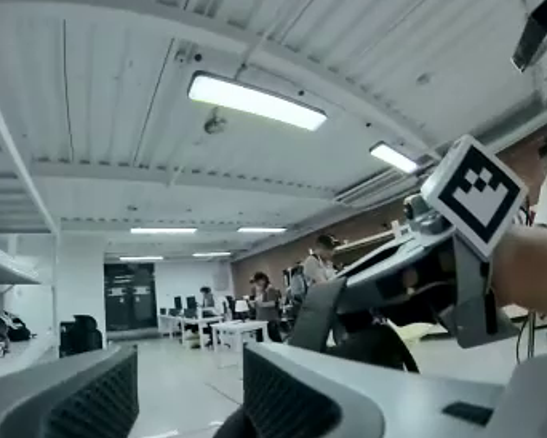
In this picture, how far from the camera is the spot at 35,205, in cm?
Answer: 91.8cm.
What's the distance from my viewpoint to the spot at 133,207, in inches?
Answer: 146.9in.
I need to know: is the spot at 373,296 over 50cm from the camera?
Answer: No.
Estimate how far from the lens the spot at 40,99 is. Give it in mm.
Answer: 1283mm.
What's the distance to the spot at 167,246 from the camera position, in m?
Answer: 4.718m.
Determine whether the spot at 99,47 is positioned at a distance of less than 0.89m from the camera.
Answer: No.
